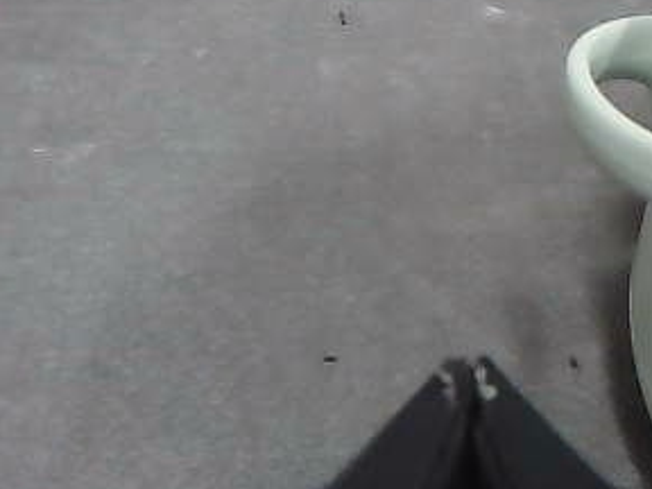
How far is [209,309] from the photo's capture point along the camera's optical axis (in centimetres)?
33.9

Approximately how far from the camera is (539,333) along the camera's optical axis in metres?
0.322

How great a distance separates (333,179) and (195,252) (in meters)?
0.063

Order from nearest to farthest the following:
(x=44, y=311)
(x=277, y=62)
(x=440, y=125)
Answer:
(x=44, y=311) < (x=440, y=125) < (x=277, y=62)

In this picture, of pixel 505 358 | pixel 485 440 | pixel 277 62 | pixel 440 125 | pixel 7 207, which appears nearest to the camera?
pixel 485 440

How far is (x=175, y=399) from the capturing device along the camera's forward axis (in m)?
0.308

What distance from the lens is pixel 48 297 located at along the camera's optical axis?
347 mm

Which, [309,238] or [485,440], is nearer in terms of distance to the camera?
[485,440]

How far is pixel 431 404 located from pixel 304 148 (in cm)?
30.5

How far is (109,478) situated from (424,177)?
16.8cm

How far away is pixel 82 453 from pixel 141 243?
0.093 meters

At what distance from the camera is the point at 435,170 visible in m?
0.399

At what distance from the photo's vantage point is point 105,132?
1.406 ft

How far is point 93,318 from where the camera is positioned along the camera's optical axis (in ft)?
1.109

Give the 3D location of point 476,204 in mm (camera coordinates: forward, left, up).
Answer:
(380, -56, 15)

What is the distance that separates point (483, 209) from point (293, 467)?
13.5cm

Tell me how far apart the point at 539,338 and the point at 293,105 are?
173mm

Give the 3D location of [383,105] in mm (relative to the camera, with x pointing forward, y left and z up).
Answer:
(442, -25, 60)

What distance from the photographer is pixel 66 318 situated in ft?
1.111

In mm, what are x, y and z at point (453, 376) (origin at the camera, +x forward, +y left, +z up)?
(123, -15, -16)

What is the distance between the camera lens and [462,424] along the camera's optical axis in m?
0.111

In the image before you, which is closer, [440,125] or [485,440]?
[485,440]
